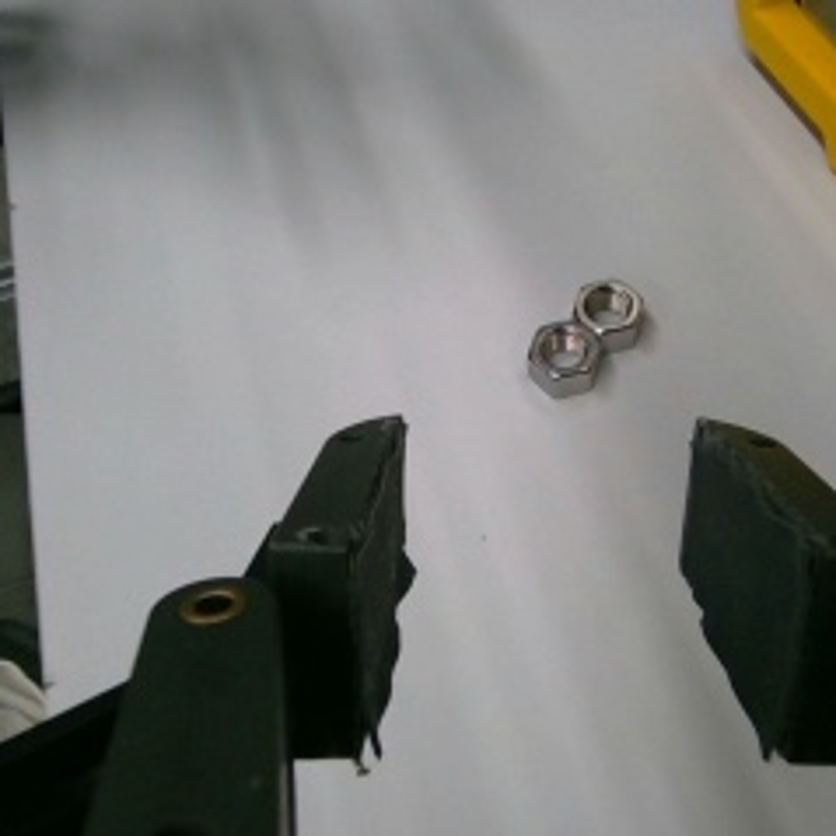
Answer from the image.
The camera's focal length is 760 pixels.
[INFO] required jaw opening for the nut @ column 568, row 344: 2.1 cm
[INFO] sensor-to-nut @ column 568, row 344 distance: 24.0 cm
